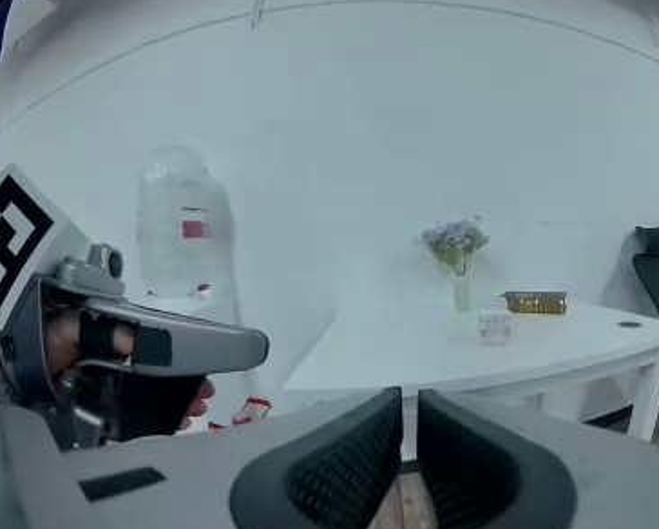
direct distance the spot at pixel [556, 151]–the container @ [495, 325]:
96.5 centimetres
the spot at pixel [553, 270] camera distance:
89.1 centimetres
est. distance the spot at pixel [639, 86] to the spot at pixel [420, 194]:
157.0 centimetres
